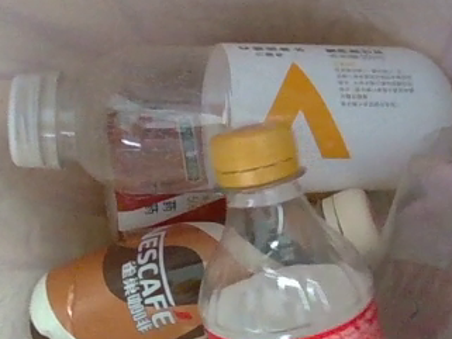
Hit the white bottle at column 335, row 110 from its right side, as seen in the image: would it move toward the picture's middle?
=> Yes.
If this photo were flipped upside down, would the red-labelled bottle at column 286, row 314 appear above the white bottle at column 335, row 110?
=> Yes.
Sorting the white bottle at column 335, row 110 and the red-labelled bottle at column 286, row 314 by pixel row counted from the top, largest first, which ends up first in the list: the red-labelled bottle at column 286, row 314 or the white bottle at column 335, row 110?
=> The red-labelled bottle.
